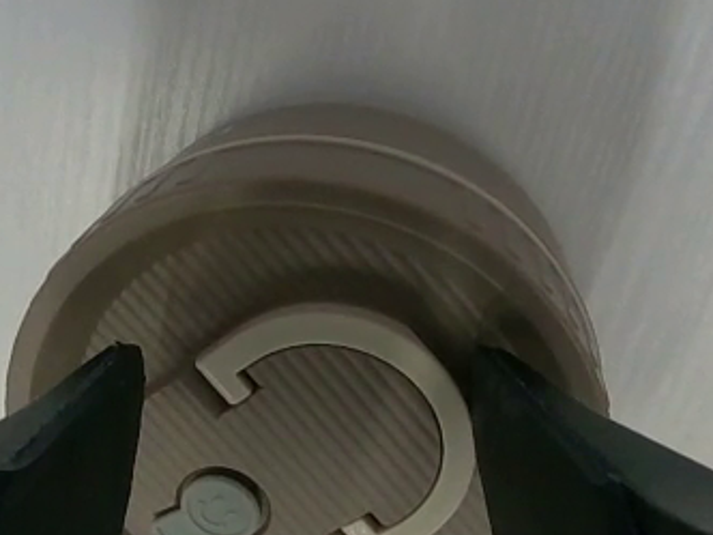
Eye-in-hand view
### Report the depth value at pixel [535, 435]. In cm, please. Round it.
11

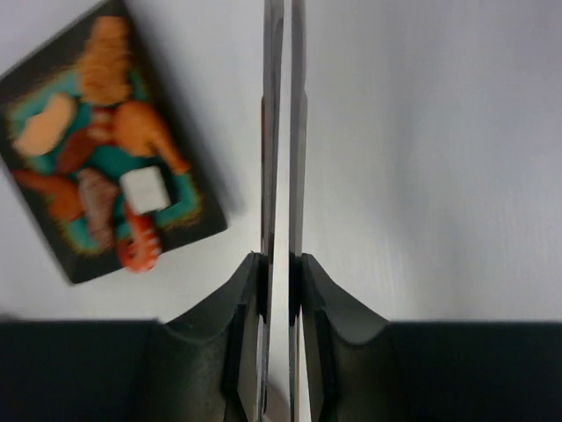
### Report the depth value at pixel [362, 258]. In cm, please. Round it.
29

